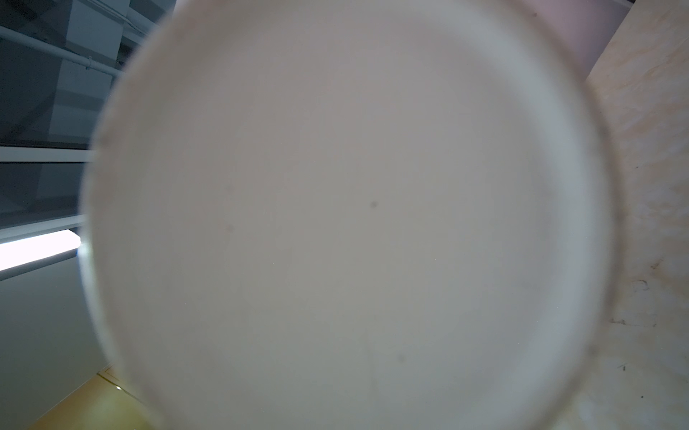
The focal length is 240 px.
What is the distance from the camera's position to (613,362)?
0.795 ft

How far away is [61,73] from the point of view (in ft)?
5.17

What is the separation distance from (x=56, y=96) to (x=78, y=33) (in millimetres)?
417

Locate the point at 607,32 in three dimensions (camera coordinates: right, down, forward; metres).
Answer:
(0.568, -0.334, 0.501)

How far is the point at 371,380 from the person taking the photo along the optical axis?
0.292 feet

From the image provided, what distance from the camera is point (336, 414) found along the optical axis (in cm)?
7.8

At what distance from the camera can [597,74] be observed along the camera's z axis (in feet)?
1.46

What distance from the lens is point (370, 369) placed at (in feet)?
0.29

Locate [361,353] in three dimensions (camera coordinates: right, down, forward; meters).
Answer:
(0.010, 0.052, 0.089)

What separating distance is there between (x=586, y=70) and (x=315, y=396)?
0.78 m

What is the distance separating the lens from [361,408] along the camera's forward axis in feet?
0.19

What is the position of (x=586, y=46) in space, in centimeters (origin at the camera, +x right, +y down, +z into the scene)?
(53.6, -31.2, 51.1)

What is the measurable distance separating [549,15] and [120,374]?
81.1 centimetres

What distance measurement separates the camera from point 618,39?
1.429 feet

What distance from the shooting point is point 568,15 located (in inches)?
20.11
